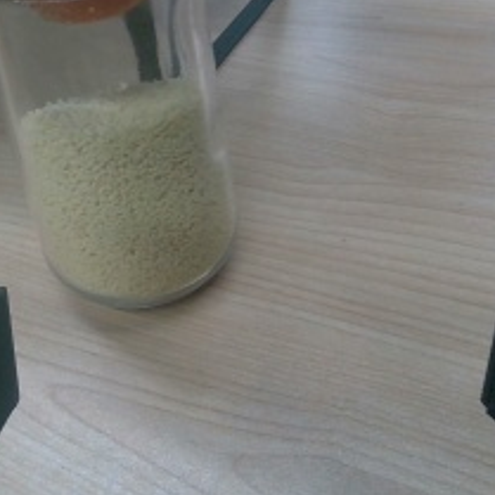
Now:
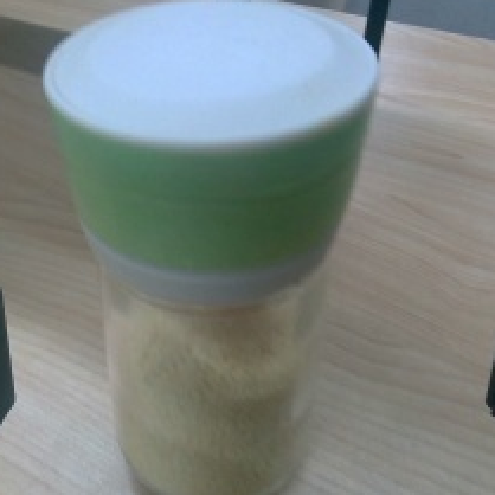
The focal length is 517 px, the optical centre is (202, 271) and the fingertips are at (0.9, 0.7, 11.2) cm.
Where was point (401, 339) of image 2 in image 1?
[327, 162]
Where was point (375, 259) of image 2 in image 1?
[300, 105]
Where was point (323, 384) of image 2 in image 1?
[250, 205]
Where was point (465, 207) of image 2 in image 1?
[387, 55]
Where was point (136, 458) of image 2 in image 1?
[67, 274]
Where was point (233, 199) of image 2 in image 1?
out of view
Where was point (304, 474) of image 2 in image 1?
[235, 276]
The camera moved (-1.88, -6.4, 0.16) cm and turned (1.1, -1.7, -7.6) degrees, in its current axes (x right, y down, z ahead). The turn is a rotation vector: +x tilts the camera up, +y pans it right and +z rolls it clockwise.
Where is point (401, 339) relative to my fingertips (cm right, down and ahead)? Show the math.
Match in image 1: (327, 162)
Lens distortion: small
Without the rotation = (327, 162) rotated by (-1.1, 1.7, 7.6) degrees = (356, 190)
Parallax in y = 190 − 339 = -149 px
Pixels from centre = 190 − 271 = -81 px
Depth = (focal length × move down − pixels from centre × move ahead) / parallax = (517 × (-6.4) − (-81) × 0.16) / (-149) = (-3308.8 − (-12.96)) / (-149) = -3295.84 / (-149) = 22.1 cm
Right of the camera = (x − centre x) × depth / focal length = (401 − 202) × 22.1 / 517 = 8.5 cm
Down from the camera = (y − centre y) × depth / focal length = (339 − 271) × 22.1 / 517 = 2.9 cm
Offset = (right, down, depth) − fingertips = (8.5, 2.9, 22.1) − (0.9, 0.7, 11.2) = (7.6, 2.2, 10.9) cm
Between the fingers? no
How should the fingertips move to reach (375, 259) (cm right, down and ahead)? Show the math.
Match in image 1: (300, 105)
Lens distortion: small
Without the rotation = (300, 105) rotated by (-1.1, 1.7, 7.6) degrees = (336, 130)
Parallax in y = 130 − 259 = -129 px
Pixels from centre = 130 − 271 = -141 px
Depth = (focal length × move down − pixels from centre × move ahead) / parallax = (517 × (-6.4) − (-141) × 0.16) / (-129) = (-3308.8 − (-22.56)) / (-129) = -3286.24 / (-129) = 25.5 cm
Right of the camera = (x − centre x) × depth / focal length = (375 − 202) × 25.5 / 517 = 8.5 cm
Down from the camera = (y − centre y) × depth / focal length = (259 − 271) × 25.5 / 517 = -0.6 cm
Offset = (right, down, depth) − fingertips = (8.5, -0.6, 25.5) − (0.9, 0.7, 11.2) = (7.6, -1.3, 14.3) cm
Between the fingers? no
